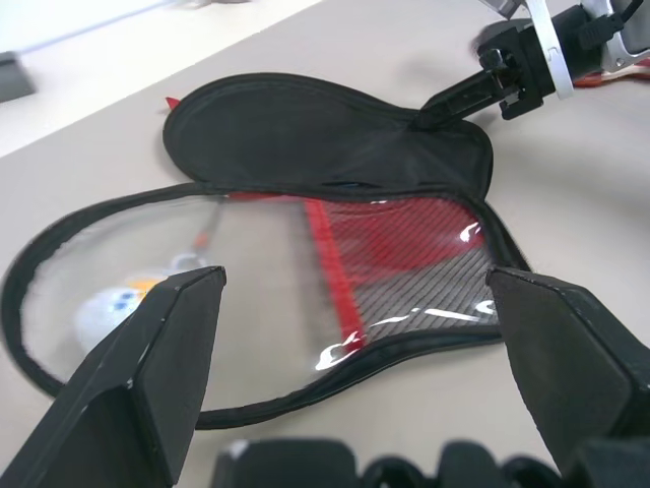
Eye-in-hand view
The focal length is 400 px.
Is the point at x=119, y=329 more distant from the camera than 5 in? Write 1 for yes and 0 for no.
0

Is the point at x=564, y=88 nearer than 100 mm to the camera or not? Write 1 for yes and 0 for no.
0

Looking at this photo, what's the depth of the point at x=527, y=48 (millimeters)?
Around 270 mm

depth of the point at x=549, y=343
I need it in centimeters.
Around 7.7 cm

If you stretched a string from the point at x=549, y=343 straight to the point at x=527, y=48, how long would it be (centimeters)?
Around 26.5 cm

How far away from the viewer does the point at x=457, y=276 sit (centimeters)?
Around 22.9 cm

